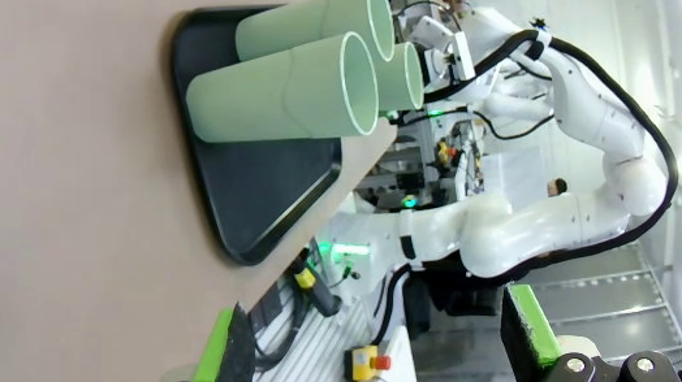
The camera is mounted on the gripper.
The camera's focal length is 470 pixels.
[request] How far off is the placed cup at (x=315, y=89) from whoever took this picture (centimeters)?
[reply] 35.5 cm, roughly.
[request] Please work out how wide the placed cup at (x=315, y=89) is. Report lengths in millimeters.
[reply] About 71 mm across.
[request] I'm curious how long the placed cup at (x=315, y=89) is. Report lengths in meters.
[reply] About 0.173 m.
